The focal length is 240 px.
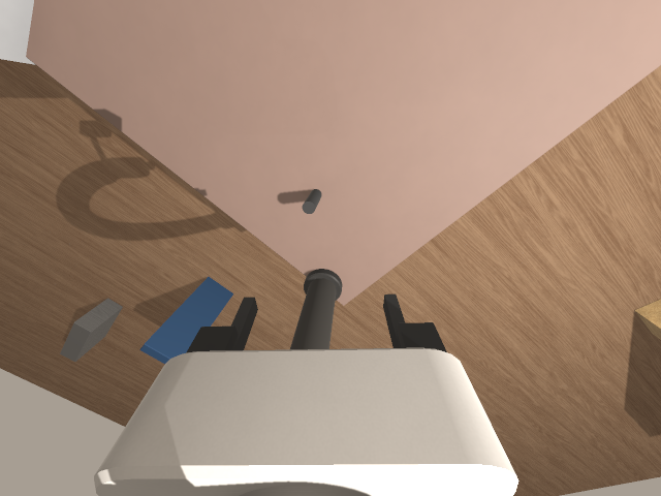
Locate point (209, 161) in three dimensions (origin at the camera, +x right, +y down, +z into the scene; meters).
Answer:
(-0.235, -0.167, 0.468)

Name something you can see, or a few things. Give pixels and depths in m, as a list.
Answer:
- cylinder [312, 202]: 0.404 m

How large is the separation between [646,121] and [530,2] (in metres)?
1.460

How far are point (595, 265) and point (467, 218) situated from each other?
2.805 feet

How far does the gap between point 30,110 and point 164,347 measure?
1575 mm

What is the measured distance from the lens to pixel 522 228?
141.5 centimetres

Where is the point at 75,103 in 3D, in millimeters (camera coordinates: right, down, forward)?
(-1424, -806, 1353)

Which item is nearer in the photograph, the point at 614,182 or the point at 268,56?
the point at 268,56

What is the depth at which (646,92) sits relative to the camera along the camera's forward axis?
1.071 metres

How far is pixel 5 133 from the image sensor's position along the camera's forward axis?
1.480 m

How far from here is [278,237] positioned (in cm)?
53.0

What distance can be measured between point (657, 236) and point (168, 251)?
3043 millimetres

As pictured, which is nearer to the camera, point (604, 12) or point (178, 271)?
point (604, 12)

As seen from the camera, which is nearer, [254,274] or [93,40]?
[93,40]

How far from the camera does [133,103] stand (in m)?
0.433

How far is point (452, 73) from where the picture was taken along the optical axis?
1.198 feet

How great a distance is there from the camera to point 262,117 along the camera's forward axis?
1.381 feet

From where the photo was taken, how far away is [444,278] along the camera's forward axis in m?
1.629
